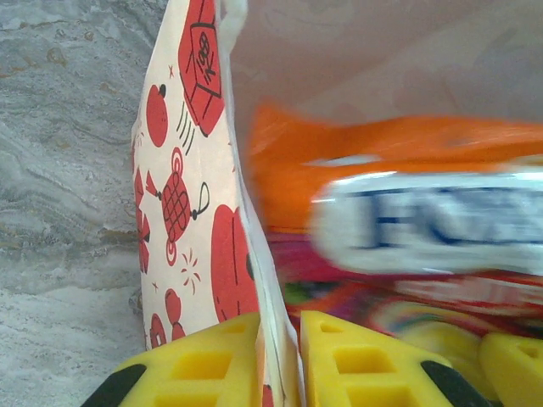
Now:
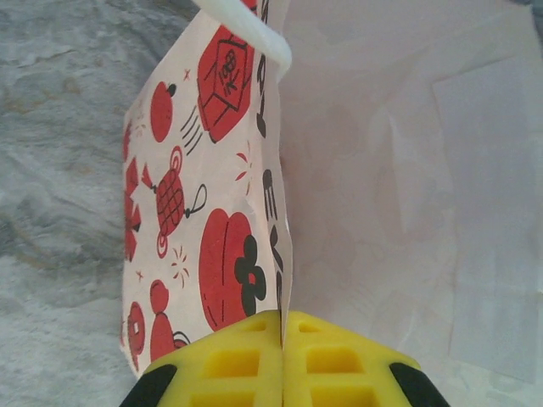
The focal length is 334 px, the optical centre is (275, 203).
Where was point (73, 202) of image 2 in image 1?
[47, 177]
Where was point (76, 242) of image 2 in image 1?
[46, 221]
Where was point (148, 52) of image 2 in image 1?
[142, 33]
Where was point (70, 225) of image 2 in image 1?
[41, 203]
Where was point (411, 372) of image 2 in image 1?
on the gripper
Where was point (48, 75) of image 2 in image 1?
[33, 42]
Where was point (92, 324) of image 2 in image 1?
[56, 315]
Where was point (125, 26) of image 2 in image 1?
[120, 5]
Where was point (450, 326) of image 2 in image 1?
hidden
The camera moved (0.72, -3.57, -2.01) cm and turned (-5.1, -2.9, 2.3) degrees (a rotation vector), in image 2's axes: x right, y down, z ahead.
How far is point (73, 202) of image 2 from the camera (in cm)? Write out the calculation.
Same point in image 1: (47, 177)
Lens distortion: small
With the camera's turn undone = (47, 177) rotated by (5.1, 2.9, -2.3) degrees = (68, 157)
Disparity in y = 157 − 202 = -45 px
Pixels from centre = 157 − 203 = -46 px
Depth = (focal length × move down − pixels from centre × move ahead) ÷ disparity = (334 × (-3.57) − (-46) × (-2.01)) ÷ (-45) = (-1192.38 − 92.46) ÷ (-45) = -1284.84 ÷ (-45) = 28.6 cm
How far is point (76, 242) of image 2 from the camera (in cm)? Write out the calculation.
Same point in image 1: (46, 221)
Lens distortion: small
With the camera's turn undone = (46, 221) rotated by (5.1, 2.9, -2.3) degrees = (71, 200)
Disparity in y = 200 − 242 = -42 px
Pixels from centre = 200 − 203 = -3 px
Depth = (focal length × move down − pixels from centre × move ahead) ÷ disparity = (334 × (-3.57) − (-3) × (-2.01)) ÷ (-42) = (-1192.38 − 6.03) ÷ (-42) = -1198.41 ÷ (-42) = 28.5 cm
